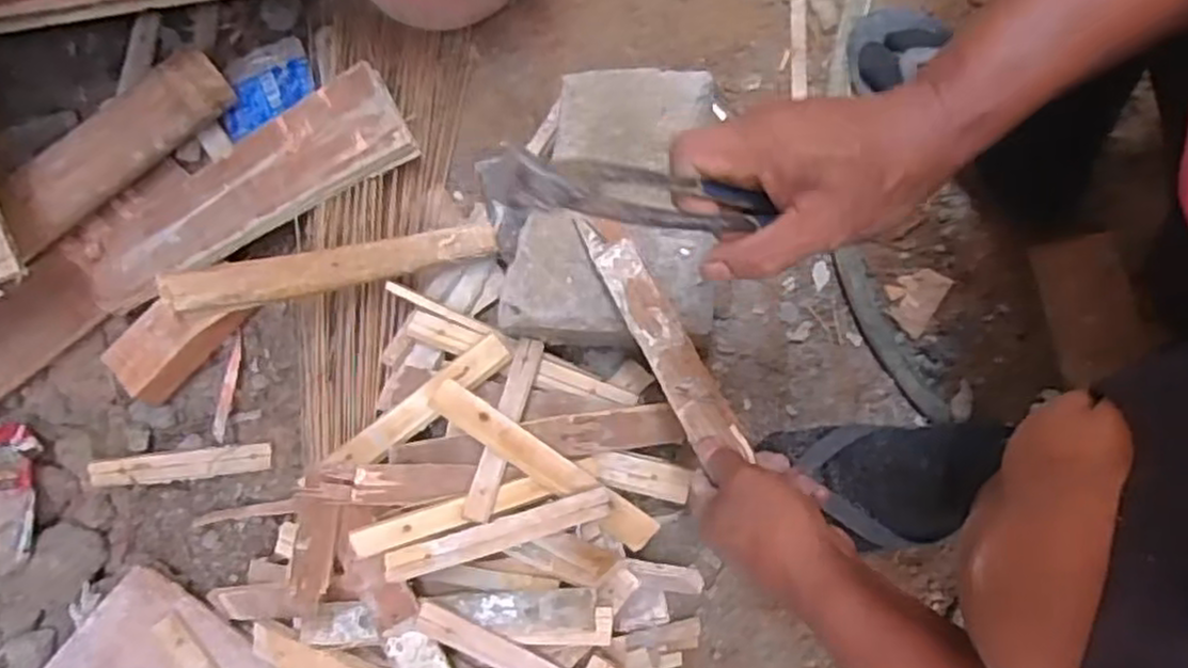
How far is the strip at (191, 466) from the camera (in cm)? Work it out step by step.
Opposite edges: (86, 478), (272, 456)
Actual span ≈ 16.5 cm
Apparent span = √((272 − 86)² + (478 − 456)²) = 187 px
Focal length ≈ 770 px
Distance = focal length × actual span / apparent span = 770 × 16.5 / 187 = 67.9 cm
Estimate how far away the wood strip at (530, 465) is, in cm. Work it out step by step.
Opposite edges: (429, 386), (650, 540)
Actual span ≈ 20.5 cm
Apparent span = √((650 − 429)² + (540 − 386)²) = 269 px
Distance = focal length × actual span / apparent span = 770 × 20.5 / 269 = 58.7 cm
